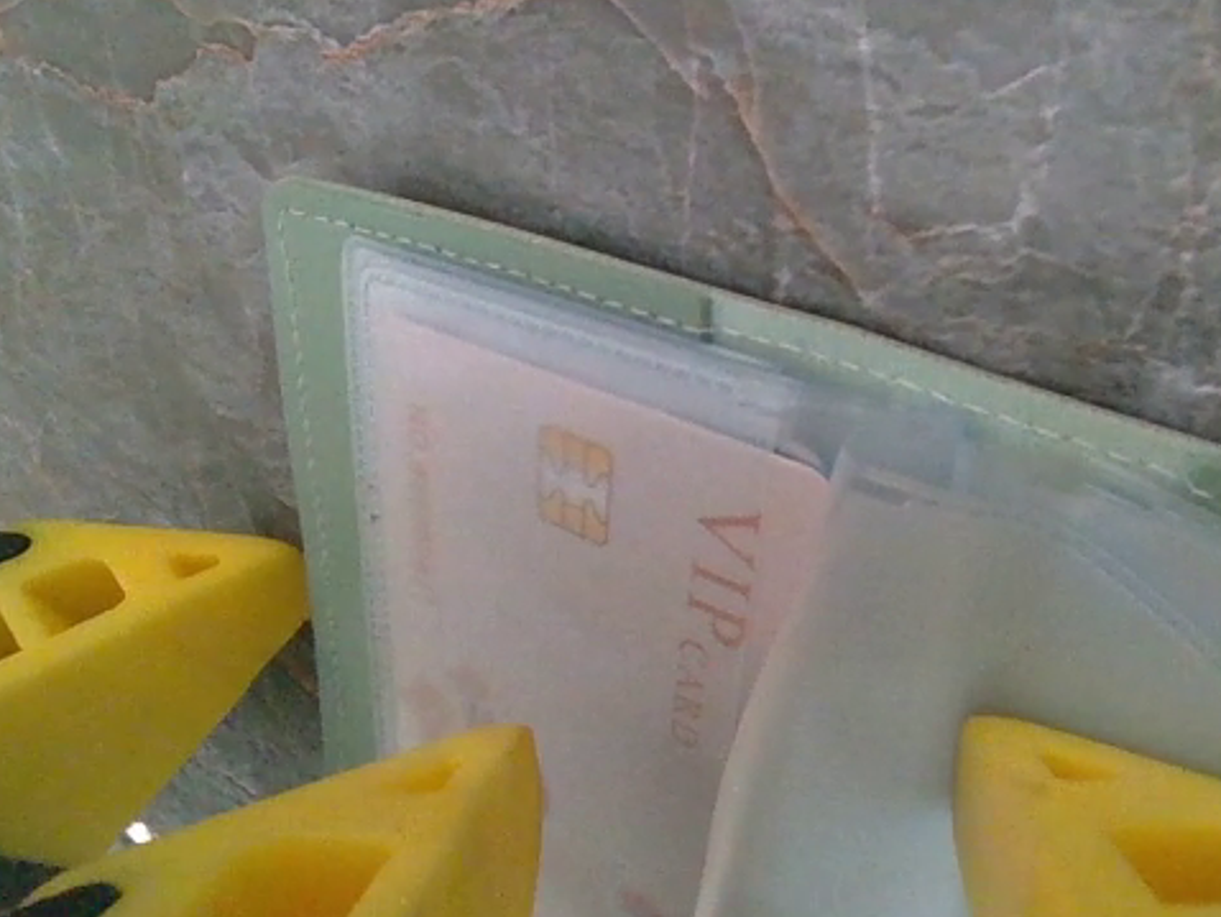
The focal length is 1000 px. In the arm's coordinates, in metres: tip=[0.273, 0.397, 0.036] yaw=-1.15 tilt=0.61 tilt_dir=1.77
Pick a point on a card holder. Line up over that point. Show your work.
Card holder: pixel (719, 537)
Where the gripper would land: (767, 738)
Offset right in the image ≈ -0.005 m
Offset up in the image ≈ 0.020 m
Image right, in the arm's axes = (cos(yaw), sin(yaw)) = (cos(-1.15), sin(-1.15)) = (0.408, -0.913)
Image up, in the arm's axes = (-sin(yaw), cos(yaw)) = (0.913, 0.408)
Move = offset right × image right + offset up × image up = -0.005 × (0.408, -0.913) + 0.020 × (0.913, 0.408) = (0.016, 0.013) m
Goal = tip + move = (0.273, 0.397) + (0.016, 0.013) = (0.289, 0.410) m
Length of the move = √(0.016² + 0.013²) = 0.021 m
Lined up to begin with (within 0.02 m)? 0.021 ≥ 0.02, so no
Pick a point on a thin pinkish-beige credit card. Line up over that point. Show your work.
Thin pinkish-beige credit card: pixel (593, 560)
Where the gripper would land: (767, 738)
Offset right in the image ≈ -0.020 m
Offset up in the image ≈ 0.013 m
Image right, in the arm's axes = (cos(yaw), sin(yaw)) = (cos(-1.15), sin(-1.15)) = (0.408, -0.913)
Image up, in the arm's axes = (-sin(yaw), cos(yaw)) = (0.913, 0.408)
Move = offset right × image right + offset up × image up = -0.020 × (0.408, -0.913) + 0.013 × (0.913, 0.408) = (0.004, 0.024) m
Goal = tip + move = (0.273, 0.397) + (0.004, 0.024) = (0.277, 0.421) m
Length of the move = √(0.004² + 0.024²) = 0.024 m
Lined up to begin with (within 0.02 m)? 0.024 ≥ 0.02, so no
